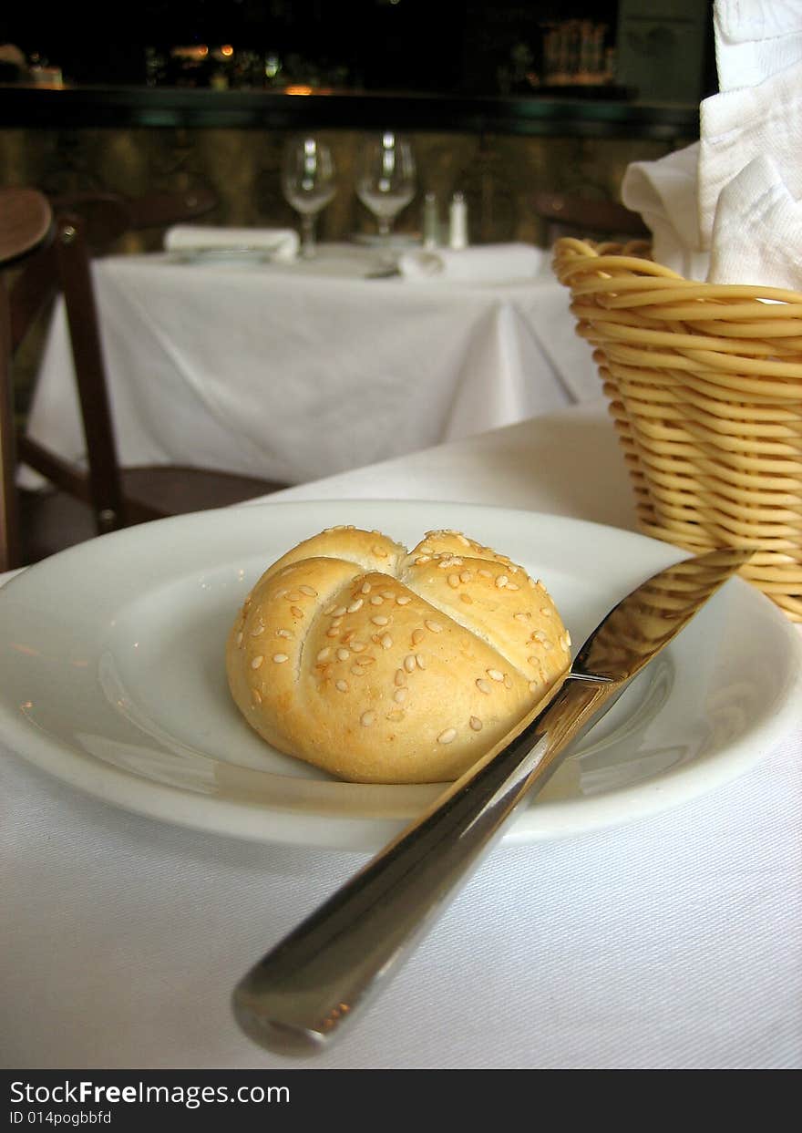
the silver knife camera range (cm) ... 41.2
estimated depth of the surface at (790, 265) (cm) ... 49.1
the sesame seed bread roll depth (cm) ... 44.4
